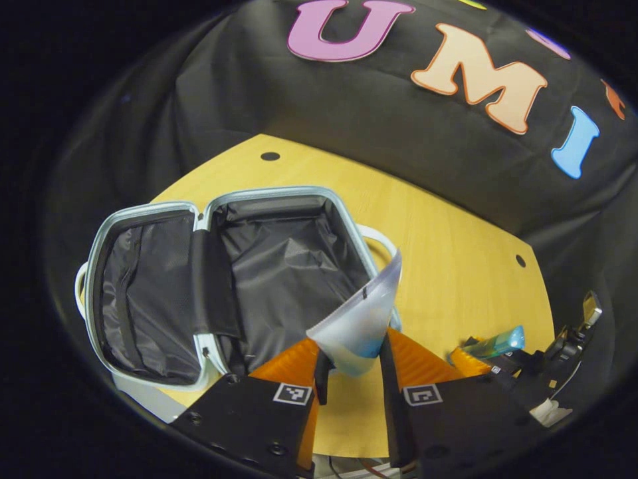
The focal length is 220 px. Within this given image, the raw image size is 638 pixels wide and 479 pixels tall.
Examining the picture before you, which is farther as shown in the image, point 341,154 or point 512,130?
point 341,154

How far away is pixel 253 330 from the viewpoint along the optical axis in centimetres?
25.3

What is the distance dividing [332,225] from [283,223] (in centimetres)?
9.1

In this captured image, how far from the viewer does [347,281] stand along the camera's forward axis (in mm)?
329

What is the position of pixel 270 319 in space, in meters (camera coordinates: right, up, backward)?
(-0.071, -0.121, -0.269)

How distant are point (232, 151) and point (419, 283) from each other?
668 millimetres

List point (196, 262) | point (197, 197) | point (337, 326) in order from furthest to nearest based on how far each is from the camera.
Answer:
point (197, 197)
point (196, 262)
point (337, 326)

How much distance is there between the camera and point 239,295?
28.3 cm

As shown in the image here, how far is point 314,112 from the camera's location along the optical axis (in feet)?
1.743

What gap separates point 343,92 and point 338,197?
0.373 metres

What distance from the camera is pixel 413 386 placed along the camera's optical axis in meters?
0.058

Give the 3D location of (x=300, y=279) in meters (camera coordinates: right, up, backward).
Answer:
(-0.030, -0.068, -0.321)

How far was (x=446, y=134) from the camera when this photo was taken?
0.428 m

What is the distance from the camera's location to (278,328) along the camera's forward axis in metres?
0.262

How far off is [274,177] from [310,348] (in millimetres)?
501

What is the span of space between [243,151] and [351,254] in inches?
20.74

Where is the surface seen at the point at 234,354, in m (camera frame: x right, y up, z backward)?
(-0.107, -0.148, -0.203)

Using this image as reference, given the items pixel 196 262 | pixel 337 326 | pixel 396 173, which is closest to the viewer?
pixel 337 326

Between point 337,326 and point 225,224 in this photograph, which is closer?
point 337,326

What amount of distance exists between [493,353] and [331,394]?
239mm

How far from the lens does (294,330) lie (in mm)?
264

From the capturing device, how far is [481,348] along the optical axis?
8.28 inches

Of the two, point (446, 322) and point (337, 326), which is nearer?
point (337, 326)
